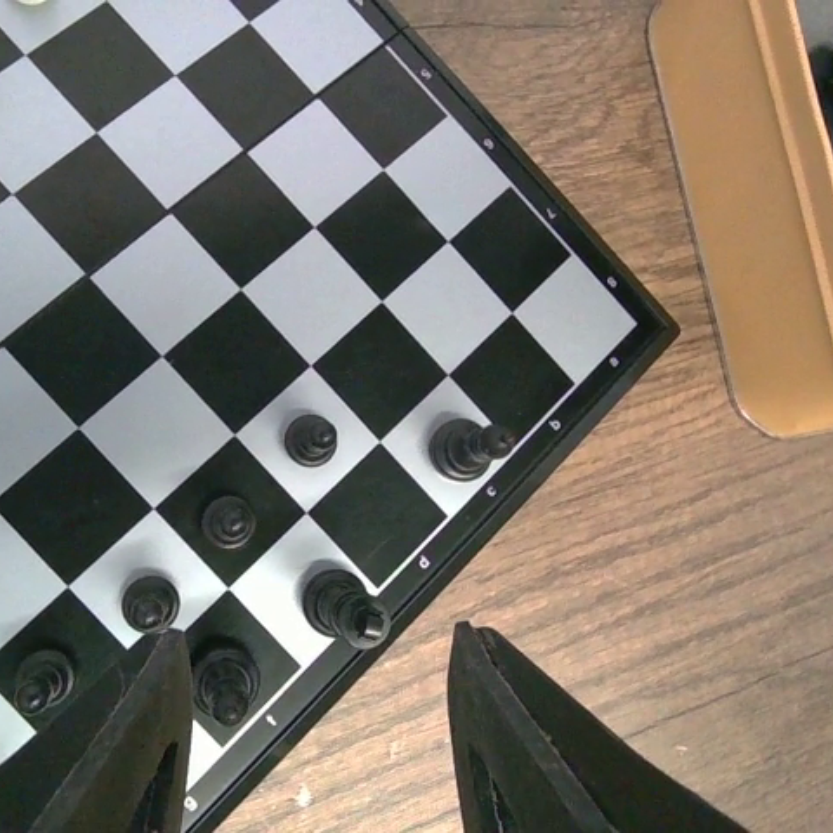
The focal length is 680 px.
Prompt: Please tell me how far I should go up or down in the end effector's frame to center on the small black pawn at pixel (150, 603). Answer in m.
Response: 0.051 m down.

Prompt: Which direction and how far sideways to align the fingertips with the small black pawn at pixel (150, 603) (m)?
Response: 0.047 m to the left.

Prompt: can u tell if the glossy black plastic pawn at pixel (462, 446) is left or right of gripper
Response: Right.

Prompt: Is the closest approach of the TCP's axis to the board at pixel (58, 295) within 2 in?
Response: No.

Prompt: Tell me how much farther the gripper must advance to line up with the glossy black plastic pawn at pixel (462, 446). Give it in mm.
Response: 108 mm.

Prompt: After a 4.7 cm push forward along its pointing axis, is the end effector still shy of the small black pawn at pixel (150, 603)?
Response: Yes.

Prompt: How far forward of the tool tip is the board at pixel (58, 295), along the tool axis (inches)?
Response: 4.9 in.

